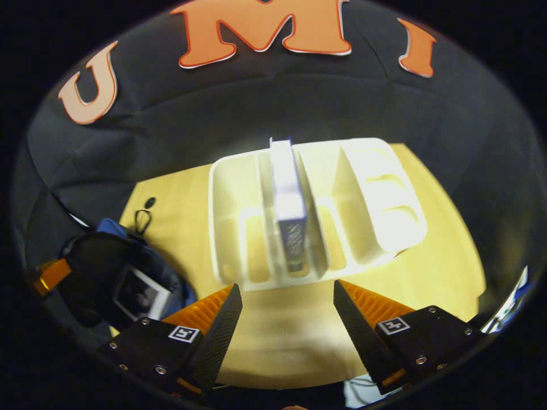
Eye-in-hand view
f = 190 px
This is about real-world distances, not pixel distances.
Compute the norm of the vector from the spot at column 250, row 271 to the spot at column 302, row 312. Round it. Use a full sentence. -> The 3D distance between the spot at column 250, row 271 and the spot at column 302, row 312 comes to 0.15 meters.
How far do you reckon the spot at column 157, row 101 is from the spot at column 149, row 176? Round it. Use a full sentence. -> distance from the spot at column 157, row 101 to the spot at column 149, row 176 is roughly 0.40 meters
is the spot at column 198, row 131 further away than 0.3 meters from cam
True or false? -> true
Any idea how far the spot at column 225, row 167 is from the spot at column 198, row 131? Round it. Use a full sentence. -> The straight-line distance between the spot at column 225, row 167 and the spot at column 198, row 131 is 0.22 meters.
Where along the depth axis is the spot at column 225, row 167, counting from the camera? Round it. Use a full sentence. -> From where the picture was taken, the spot at column 225, row 167 is about 0.34 meters away.
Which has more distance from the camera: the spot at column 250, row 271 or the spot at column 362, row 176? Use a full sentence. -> Comparing the spot at column 362, row 176 with the spot at column 250, row 271, the object at greater depth is the spot at column 250, row 271.
